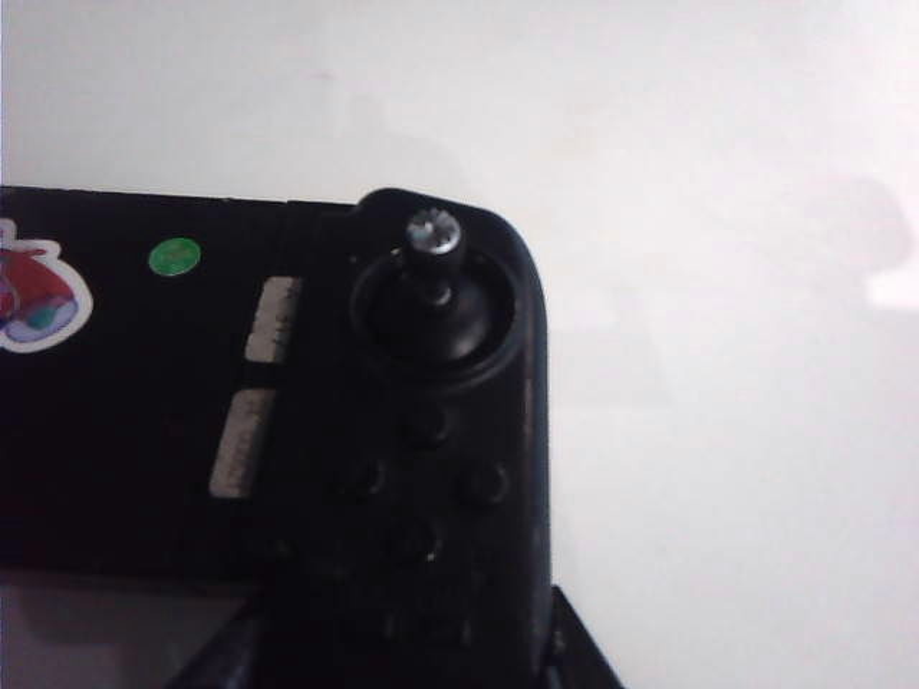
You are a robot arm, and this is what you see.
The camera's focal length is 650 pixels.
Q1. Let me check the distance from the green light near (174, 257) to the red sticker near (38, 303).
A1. Around 0.026 m, point to point.

